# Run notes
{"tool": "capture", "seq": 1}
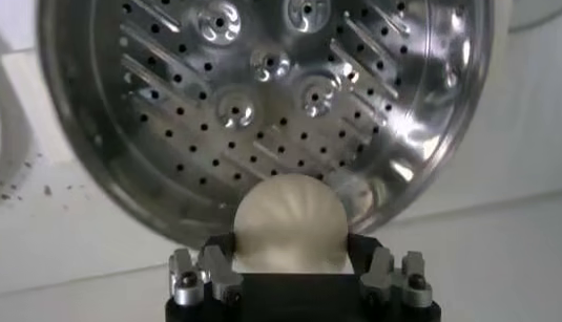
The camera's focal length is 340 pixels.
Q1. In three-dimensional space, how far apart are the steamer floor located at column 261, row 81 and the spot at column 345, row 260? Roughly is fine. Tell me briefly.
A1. 17 centimeters or so.

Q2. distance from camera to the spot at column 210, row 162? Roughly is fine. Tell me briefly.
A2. Approximately 32 centimeters.

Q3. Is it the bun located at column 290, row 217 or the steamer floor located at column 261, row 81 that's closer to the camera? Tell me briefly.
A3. The bun, by the look of it.

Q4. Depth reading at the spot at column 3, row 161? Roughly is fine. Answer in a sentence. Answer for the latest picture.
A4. I'd say 43 centimeters.

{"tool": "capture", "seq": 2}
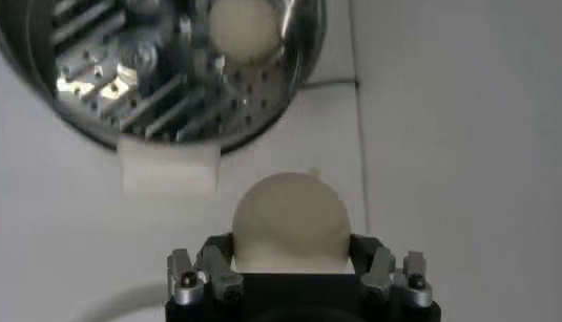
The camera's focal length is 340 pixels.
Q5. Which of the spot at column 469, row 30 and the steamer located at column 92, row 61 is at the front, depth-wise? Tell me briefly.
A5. Looks like the steamer located at column 92, row 61.

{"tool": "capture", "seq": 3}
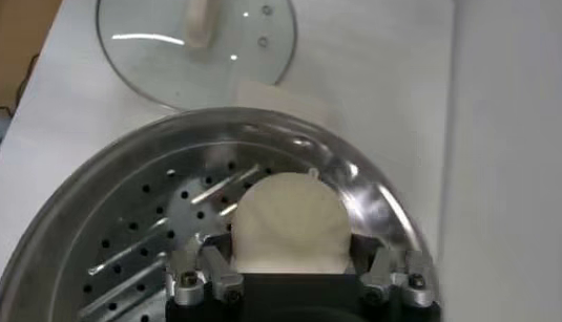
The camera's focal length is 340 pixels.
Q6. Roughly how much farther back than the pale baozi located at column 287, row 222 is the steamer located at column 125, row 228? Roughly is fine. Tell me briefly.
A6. 7 centimeters, approximately.

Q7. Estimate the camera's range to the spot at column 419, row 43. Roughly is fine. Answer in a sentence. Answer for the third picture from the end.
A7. It's roughly 31 centimeters from the lens.

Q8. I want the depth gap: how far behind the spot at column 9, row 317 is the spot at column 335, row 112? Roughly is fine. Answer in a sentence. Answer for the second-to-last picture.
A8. The spot at column 335, row 112 sits 17 centimeters further back.

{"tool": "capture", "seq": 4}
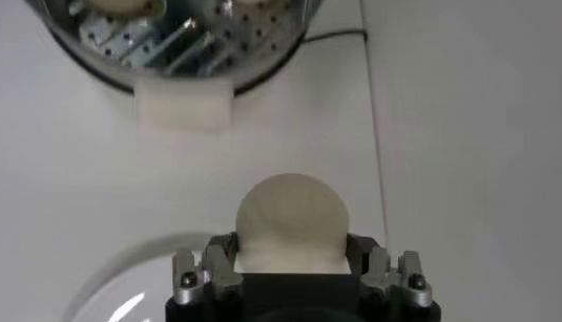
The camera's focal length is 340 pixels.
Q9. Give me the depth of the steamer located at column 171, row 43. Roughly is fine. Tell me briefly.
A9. Close to 36 centimeters.

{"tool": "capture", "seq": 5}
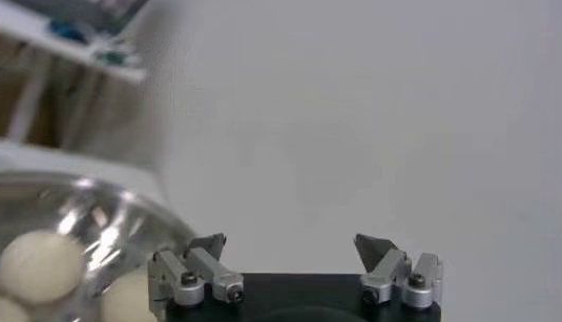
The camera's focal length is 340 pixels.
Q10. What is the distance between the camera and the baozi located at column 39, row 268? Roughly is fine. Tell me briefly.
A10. 33 centimeters from the camera.

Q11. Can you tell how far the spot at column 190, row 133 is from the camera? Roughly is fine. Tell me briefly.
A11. 88 centimeters from the camera.

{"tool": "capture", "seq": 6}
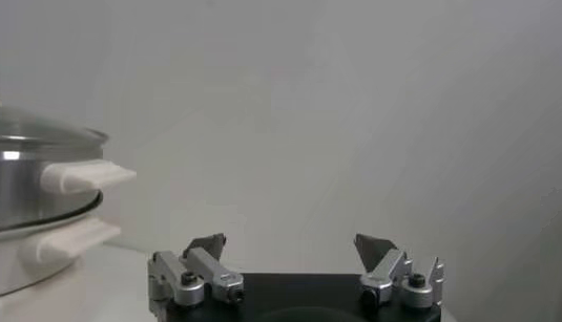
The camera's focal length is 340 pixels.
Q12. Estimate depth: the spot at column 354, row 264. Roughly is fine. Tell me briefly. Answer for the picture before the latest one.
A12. About 46 centimeters.

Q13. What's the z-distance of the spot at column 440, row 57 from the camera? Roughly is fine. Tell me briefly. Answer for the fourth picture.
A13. About 42 centimeters.

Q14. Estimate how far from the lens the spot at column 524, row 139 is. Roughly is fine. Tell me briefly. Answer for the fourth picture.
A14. Roughly 31 centimeters from the viewpoint.

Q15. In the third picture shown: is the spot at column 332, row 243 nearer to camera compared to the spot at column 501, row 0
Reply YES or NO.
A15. YES.

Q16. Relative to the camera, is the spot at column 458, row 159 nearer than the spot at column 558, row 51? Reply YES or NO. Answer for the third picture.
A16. NO.

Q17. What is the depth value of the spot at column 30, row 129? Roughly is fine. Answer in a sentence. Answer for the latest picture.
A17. I'd estimate 29 centimeters.

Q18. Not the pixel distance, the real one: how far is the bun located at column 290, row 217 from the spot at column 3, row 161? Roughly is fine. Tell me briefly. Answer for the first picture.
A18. Approximately 42 centimeters.

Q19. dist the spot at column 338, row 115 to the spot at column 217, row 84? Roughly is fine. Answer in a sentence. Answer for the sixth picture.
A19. The distance is about 22 centimeters.

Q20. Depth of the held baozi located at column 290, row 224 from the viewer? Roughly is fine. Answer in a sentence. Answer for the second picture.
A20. The depth is 21 centimeters.

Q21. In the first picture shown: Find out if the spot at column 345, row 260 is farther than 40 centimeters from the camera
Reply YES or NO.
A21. NO.

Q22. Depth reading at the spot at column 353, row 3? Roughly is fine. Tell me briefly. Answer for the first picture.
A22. 29 centimeters, roughly.

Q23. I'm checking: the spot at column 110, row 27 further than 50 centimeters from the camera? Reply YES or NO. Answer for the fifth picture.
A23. YES.

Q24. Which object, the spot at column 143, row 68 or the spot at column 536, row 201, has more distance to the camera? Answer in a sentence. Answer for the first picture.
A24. My answer is the spot at column 536, row 201.

